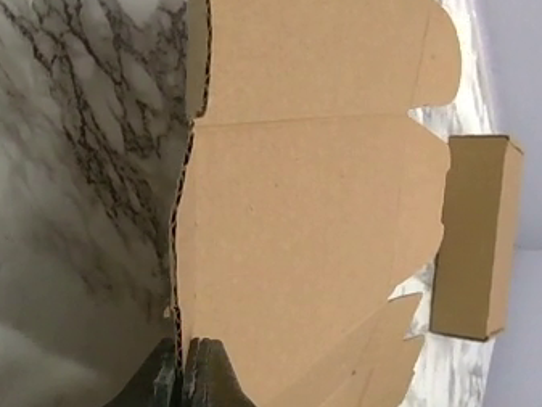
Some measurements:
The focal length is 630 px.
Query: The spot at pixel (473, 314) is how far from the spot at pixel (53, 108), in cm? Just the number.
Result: 49
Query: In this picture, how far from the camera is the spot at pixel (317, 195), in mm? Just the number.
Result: 220
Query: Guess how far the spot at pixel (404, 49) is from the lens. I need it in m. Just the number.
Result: 0.27
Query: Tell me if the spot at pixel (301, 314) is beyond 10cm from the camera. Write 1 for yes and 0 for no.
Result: 1
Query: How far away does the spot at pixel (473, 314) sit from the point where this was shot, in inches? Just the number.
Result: 23
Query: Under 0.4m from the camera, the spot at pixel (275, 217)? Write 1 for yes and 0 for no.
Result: 1
